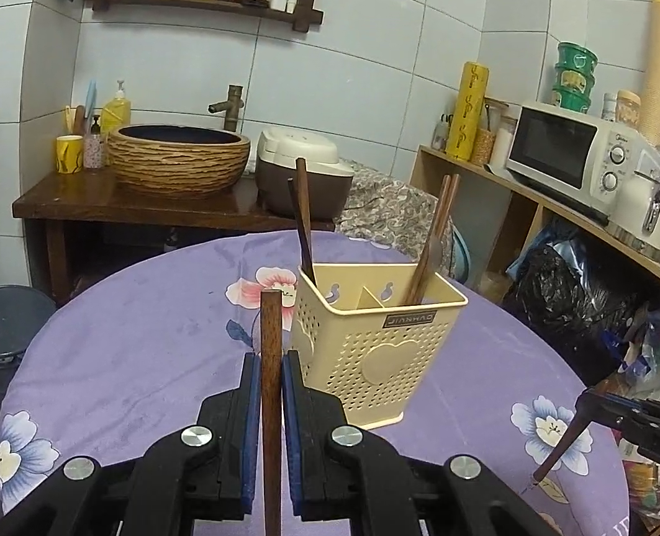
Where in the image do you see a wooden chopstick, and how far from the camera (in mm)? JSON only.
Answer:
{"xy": [271, 446], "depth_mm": 116}

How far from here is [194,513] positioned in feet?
0.19

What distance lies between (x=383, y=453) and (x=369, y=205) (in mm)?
951

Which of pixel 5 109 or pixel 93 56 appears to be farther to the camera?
pixel 93 56

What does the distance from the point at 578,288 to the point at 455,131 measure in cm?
72.7

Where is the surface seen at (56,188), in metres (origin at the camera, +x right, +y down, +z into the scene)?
(-0.682, -0.204, 0.765)

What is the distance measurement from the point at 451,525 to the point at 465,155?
1.37 m

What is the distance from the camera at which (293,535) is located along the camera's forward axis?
0.785 ft

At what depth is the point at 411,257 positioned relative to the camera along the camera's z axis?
1.06 metres

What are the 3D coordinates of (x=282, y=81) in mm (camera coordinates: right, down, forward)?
(-141, -624, 1161)

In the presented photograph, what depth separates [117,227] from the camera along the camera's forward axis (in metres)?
1.09

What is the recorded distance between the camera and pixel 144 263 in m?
0.53

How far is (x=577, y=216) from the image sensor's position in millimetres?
805

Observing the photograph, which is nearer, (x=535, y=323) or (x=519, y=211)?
(x=535, y=323)

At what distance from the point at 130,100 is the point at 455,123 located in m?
1.11

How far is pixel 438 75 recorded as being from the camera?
4.341 ft

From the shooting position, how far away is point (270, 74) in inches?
44.69
